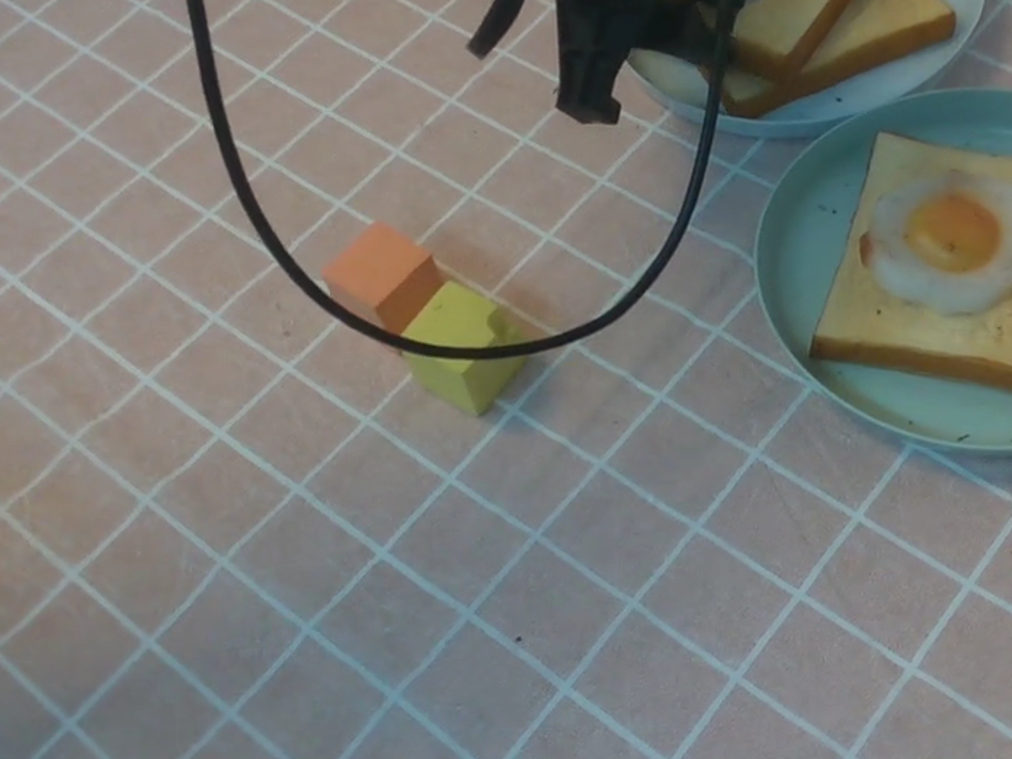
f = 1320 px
- the orange block at column 380, row 276 width across: 4.1 cm
- spatial distance the orange block at column 380, row 276 to the pale blue plate at column 954, row 415: 24.3 cm
